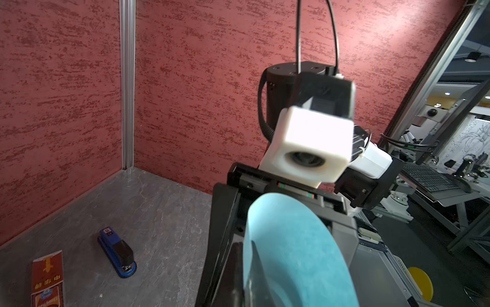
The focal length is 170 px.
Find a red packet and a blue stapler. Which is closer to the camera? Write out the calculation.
Red packet: at (46, 296), depth: about 36.9 cm
Blue stapler: at (118, 251), depth: about 45.0 cm
Compare the depths: 36.9 < 45.0
Answer: red packet
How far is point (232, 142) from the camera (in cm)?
74.3
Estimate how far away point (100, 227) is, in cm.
54.0
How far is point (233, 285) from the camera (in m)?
0.065
